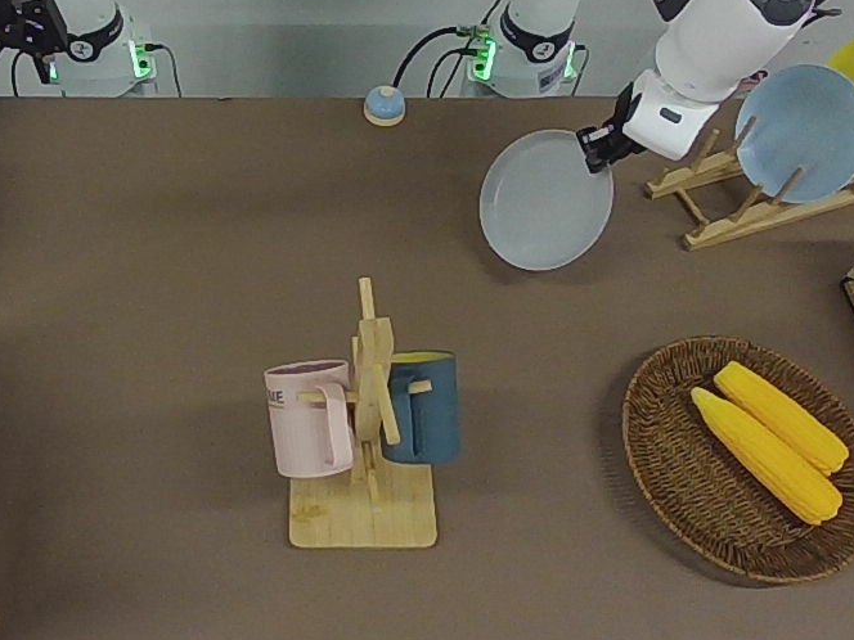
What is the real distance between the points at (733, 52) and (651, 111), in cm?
10.0
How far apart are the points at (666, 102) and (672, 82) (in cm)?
2.2
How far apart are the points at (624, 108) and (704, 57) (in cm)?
13.8
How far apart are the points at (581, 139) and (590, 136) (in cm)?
1.0
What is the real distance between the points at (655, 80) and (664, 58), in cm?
2.4
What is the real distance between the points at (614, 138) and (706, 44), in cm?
19.0
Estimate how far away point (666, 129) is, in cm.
78.7
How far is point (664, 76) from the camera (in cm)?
77.9
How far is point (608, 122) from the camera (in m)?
0.892
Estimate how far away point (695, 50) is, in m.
0.732
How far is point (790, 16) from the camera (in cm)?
67.3
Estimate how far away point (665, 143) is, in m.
0.786
